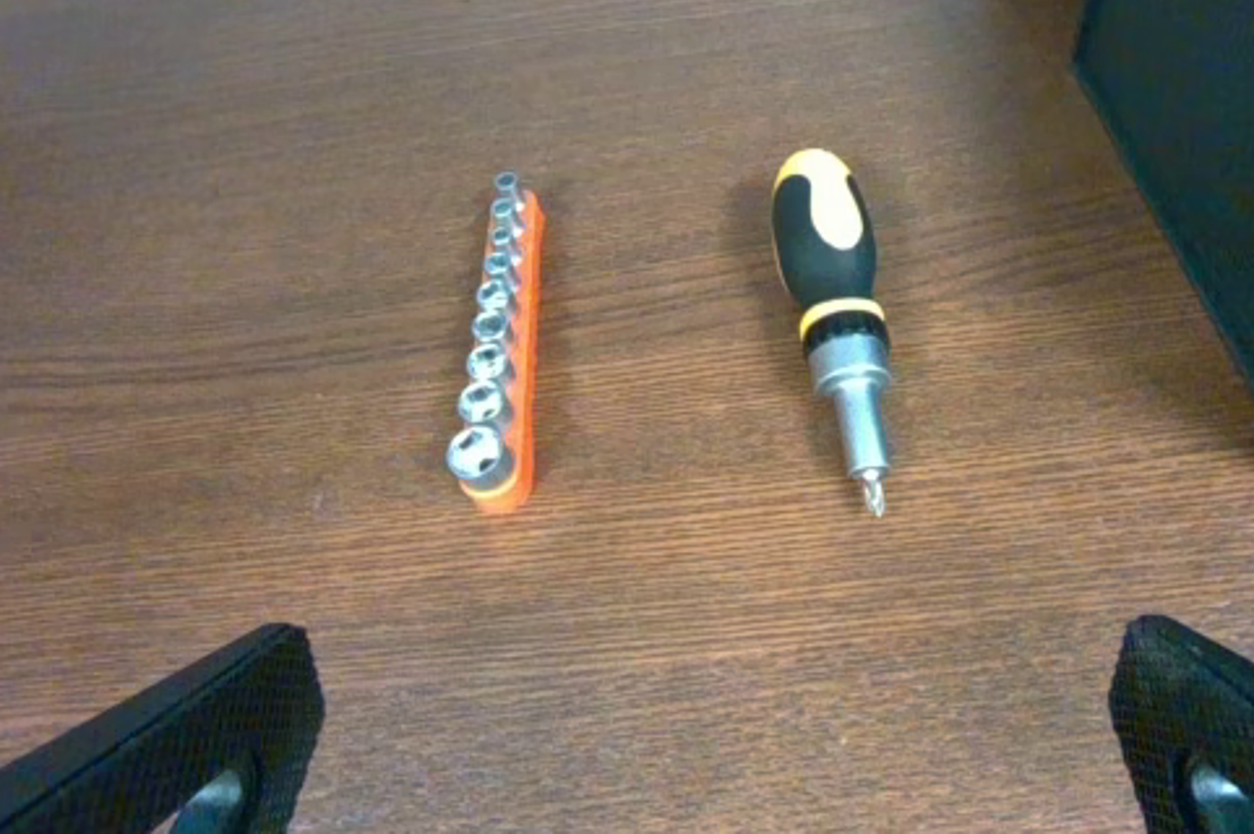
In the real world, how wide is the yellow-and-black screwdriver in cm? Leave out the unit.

2.2

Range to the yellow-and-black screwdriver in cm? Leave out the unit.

24.9

